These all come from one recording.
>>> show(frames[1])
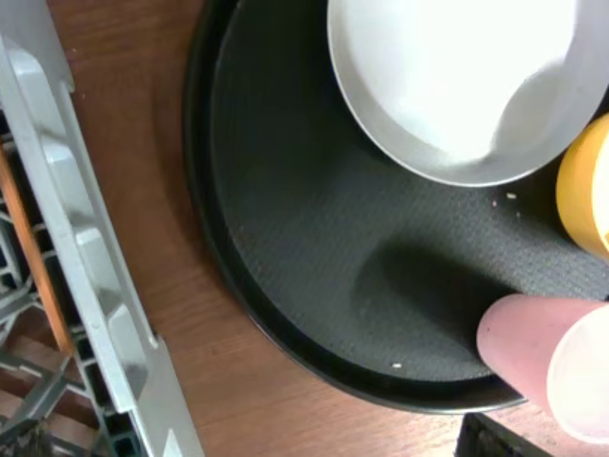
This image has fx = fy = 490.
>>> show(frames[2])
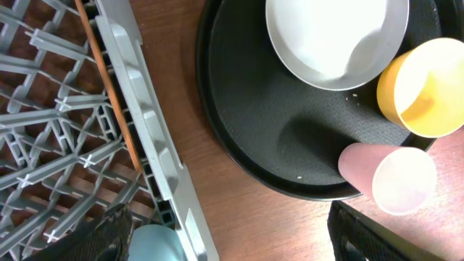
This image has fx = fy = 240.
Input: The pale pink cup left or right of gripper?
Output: right
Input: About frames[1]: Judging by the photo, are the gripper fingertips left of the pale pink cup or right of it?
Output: left
